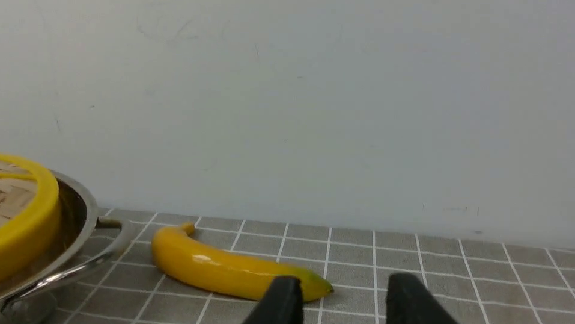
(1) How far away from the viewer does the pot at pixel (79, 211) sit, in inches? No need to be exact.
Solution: Approximately 18 inches
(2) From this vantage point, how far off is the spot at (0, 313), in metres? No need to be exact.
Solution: Approximately 0.36 metres
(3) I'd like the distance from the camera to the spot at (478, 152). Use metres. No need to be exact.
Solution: Approximately 0.55 metres
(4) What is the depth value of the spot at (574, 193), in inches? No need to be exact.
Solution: Approximately 22 inches
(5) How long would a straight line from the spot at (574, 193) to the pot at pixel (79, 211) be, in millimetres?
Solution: Approximately 480 millimetres
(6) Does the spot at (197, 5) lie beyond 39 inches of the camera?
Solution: Nope
